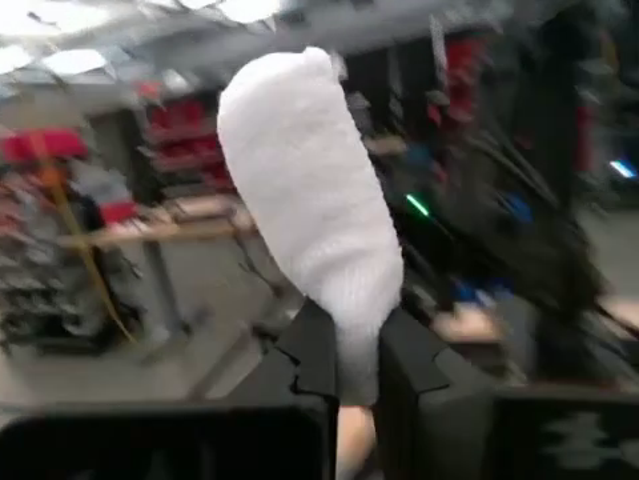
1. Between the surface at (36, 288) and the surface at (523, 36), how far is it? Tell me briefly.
Approximately 2.91 m.
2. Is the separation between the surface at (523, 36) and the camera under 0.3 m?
no
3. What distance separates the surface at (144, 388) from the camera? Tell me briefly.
Maybe 2.17 m.
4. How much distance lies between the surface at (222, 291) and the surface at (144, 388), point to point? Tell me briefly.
The distance is about 1.16 m.
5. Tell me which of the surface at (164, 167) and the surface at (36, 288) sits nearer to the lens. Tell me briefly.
The surface at (36, 288) is closer to the camera.
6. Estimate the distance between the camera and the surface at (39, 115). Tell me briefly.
About 5.03 m from the camera.
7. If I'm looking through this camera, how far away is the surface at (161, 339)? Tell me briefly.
It's about 2.61 m away.
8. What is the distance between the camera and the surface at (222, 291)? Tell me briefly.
It's 3.26 m away.
